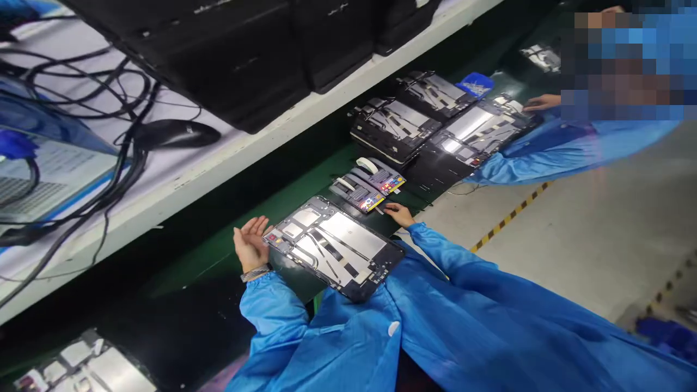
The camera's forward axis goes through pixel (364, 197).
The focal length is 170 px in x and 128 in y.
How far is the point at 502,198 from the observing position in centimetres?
149.1

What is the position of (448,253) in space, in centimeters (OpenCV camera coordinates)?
(21.2, 18.6, 42.8)

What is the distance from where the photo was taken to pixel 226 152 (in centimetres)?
29.0

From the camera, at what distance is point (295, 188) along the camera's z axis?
690 mm

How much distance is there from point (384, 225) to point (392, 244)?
0.38 m

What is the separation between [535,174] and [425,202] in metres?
0.42

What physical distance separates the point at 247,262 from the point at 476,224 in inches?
63.78

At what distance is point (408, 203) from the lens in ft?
2.31

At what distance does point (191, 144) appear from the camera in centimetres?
28.5

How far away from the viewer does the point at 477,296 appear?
0.25 meters

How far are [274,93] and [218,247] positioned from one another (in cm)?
82.7

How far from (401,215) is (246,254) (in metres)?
0.44

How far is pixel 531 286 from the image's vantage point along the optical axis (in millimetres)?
288

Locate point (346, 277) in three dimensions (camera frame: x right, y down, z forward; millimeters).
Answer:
(-33, 199, 320)

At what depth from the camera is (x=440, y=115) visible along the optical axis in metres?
0.50

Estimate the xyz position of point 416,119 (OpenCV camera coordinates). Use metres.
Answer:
(0.153, -0.303, 0.500)

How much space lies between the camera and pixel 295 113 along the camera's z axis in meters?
0.31

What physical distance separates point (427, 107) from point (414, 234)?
0.50 m
